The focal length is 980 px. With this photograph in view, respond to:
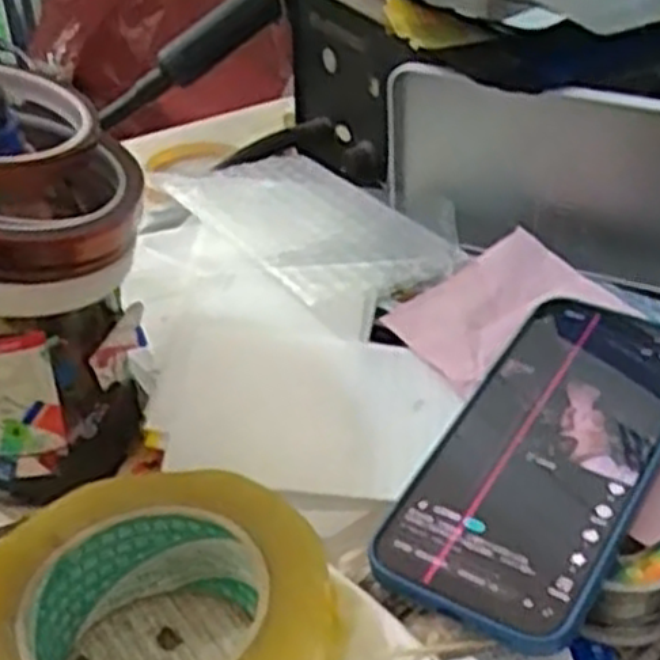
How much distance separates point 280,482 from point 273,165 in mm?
248

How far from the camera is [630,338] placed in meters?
0.42

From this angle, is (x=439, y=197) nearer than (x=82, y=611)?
No

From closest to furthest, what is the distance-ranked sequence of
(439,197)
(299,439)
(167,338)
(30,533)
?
(30,533)
(299,439)
(167,338)
(439,197)

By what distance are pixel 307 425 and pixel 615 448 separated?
0.12 metres

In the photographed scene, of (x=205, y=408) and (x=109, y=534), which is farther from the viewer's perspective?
(x=205, y=408)

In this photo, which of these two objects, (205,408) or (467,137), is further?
(467,137)

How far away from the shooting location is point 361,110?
0.61 meters

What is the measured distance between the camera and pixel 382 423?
0.41 meters

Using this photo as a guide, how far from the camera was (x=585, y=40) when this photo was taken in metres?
0.46

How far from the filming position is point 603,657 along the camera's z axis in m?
0.35

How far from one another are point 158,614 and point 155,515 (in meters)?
0.05

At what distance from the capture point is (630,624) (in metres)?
0.36

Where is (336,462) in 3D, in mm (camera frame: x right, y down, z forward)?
(3, 54, 395)

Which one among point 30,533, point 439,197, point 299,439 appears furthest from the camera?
point 439,197

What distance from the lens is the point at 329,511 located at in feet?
1.27

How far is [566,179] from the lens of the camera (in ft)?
1.59

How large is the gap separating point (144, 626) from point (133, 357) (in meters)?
0.12

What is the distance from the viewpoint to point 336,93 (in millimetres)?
615

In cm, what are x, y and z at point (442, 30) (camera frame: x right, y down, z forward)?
(5.5, -14.6, 47.4)

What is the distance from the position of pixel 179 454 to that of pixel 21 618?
0.09 metres

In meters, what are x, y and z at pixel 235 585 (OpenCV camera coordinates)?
(-0.036, 0.099, 0.381)

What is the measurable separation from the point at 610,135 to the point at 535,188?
49 mm
